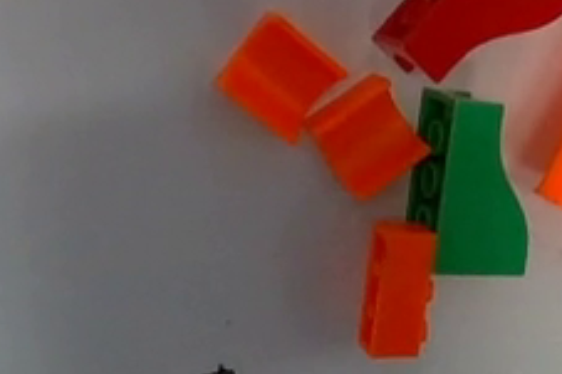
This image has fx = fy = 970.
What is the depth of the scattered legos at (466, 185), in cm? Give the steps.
Actual span: about 3.2 cm
Opposite edges: (466, 95), (466, 276)
Apparent span = 276 - 95 = 181 px
Distance = focal length * actual span / apparent span = 970 * 3.2 / 181 = 17.1 cm
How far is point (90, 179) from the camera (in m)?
0.16
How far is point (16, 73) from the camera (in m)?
0.15
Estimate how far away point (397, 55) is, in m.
0.17
